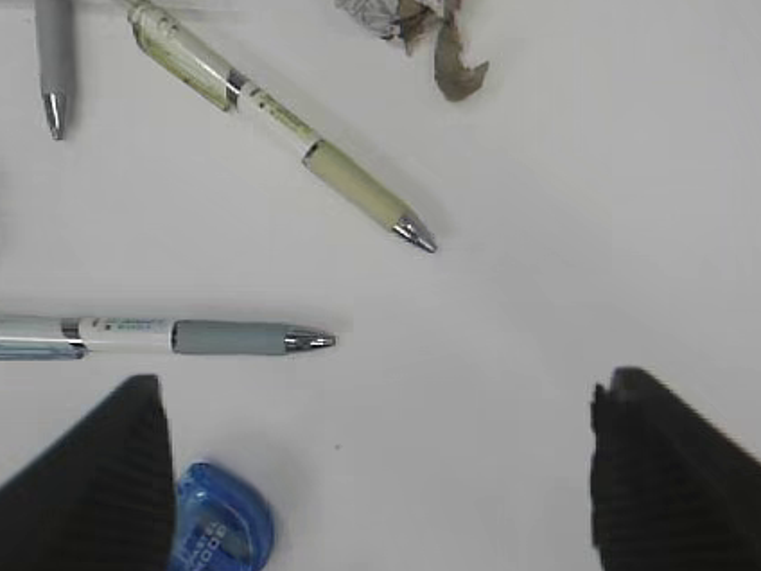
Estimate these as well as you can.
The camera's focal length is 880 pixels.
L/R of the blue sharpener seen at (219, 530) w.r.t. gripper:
left
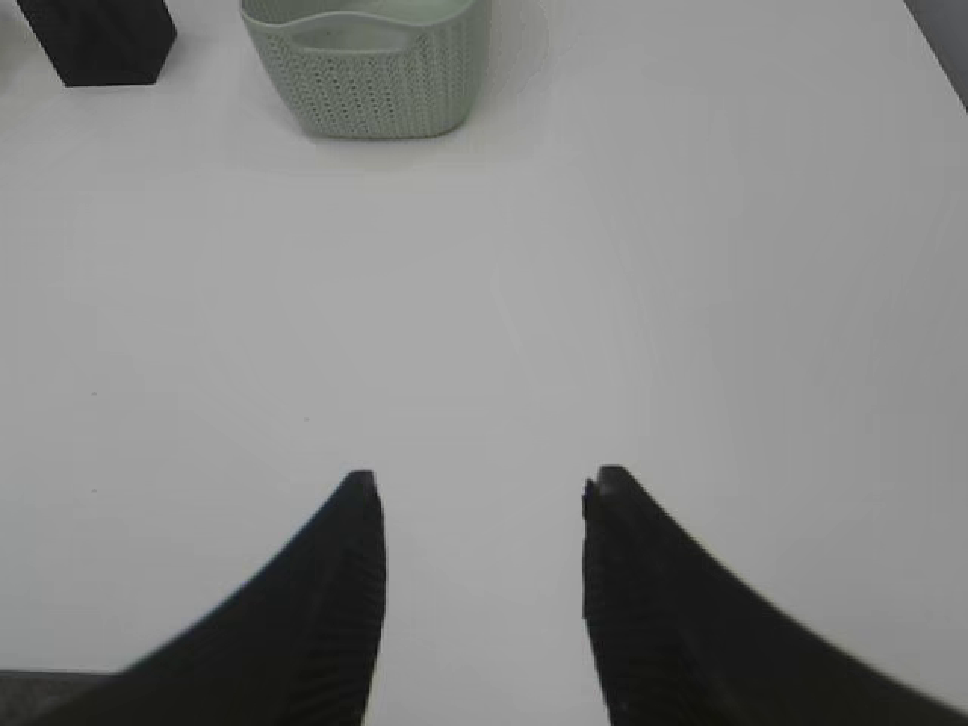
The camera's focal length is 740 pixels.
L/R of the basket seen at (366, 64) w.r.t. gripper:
left
